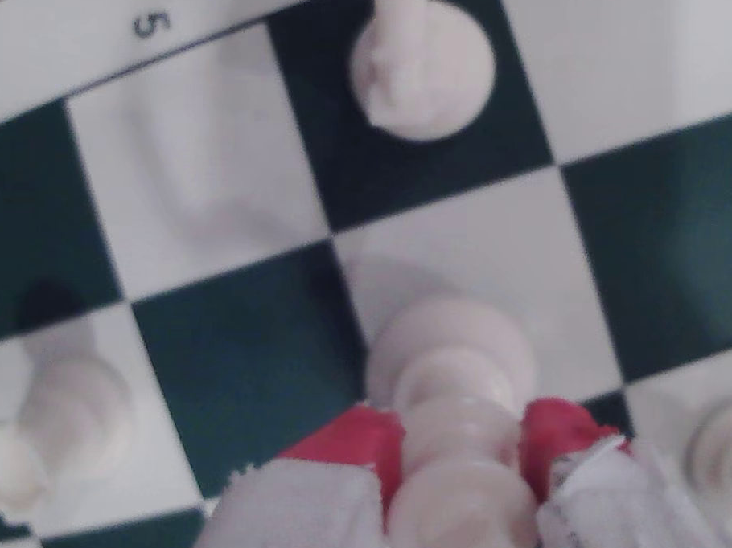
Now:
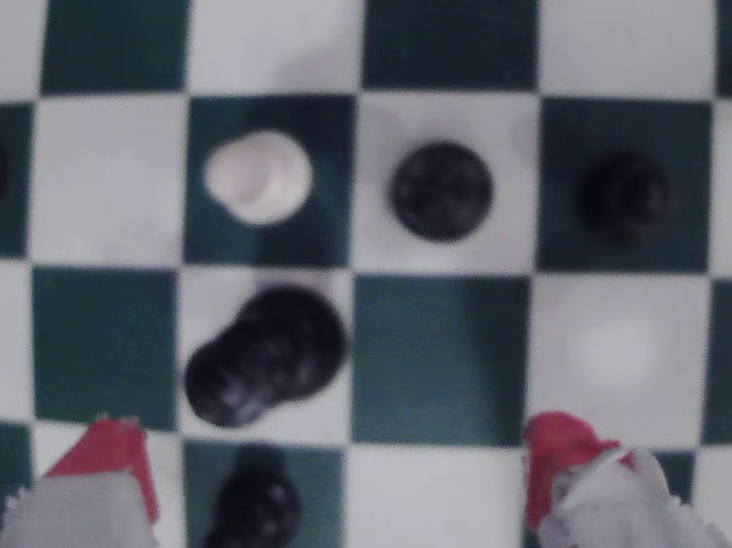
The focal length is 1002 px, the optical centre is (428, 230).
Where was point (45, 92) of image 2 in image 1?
out of view
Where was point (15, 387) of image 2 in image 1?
out of view
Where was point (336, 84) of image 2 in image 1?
out of view
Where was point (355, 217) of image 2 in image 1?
out of view
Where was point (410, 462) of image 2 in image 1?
out of view
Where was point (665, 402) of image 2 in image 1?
out of view
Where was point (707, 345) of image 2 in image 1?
out of view
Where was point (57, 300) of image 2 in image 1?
out of view
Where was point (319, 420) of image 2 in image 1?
out of view
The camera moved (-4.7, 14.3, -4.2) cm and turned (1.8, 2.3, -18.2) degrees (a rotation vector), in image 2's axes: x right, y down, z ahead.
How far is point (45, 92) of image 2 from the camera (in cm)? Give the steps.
In image 1: out of view, so can't triangulate
Estimated depth ≈ 21.2 cm
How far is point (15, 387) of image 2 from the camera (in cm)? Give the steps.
In image 1: out of view, so can't triangulate
Estimated depth ≈ 21.4 cm
